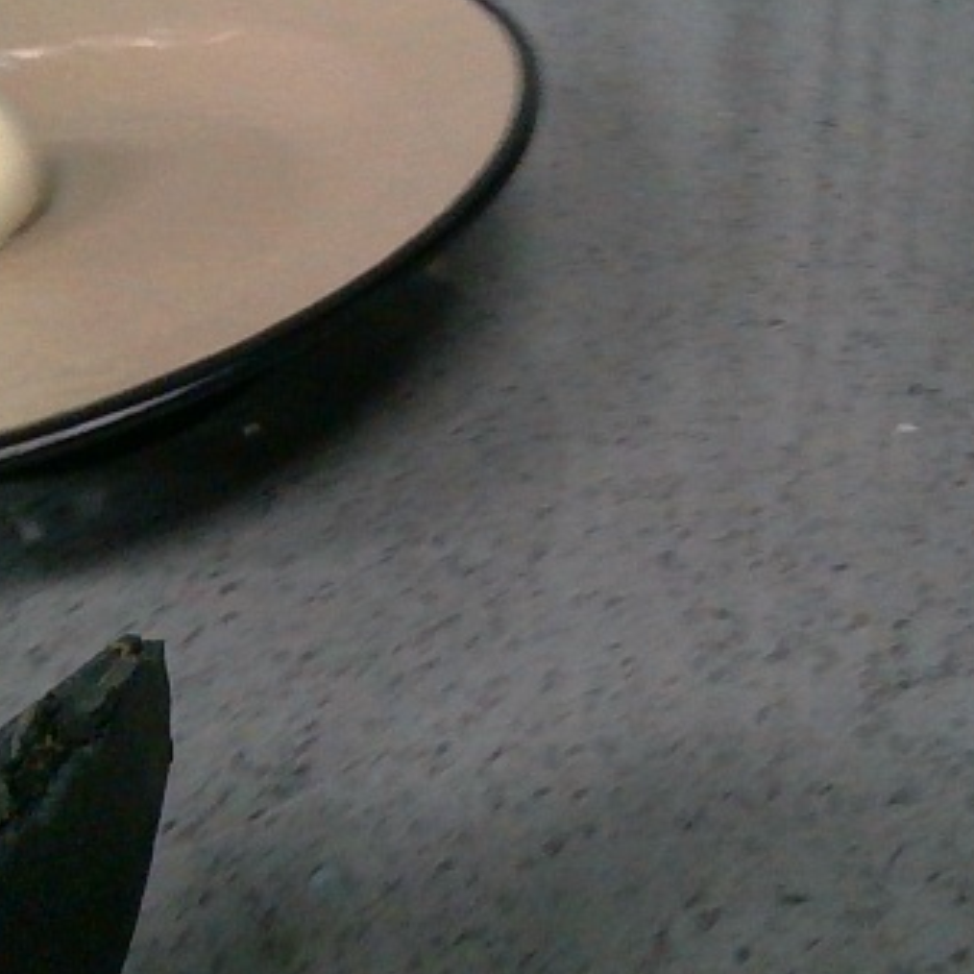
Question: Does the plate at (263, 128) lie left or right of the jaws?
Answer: left

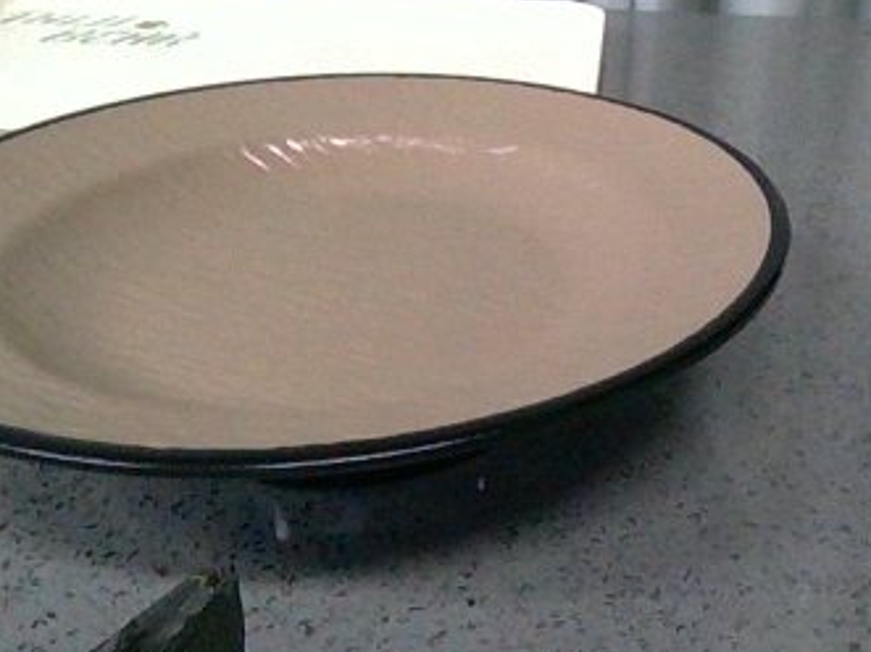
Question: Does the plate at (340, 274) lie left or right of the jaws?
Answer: left

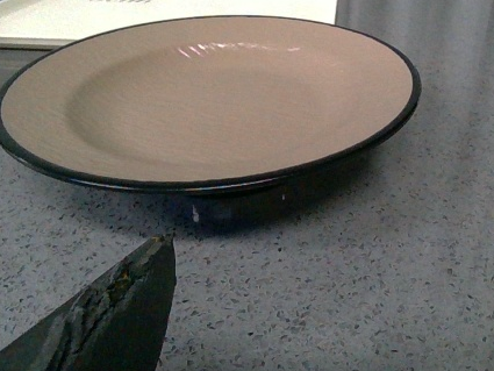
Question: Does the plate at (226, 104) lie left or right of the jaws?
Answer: left

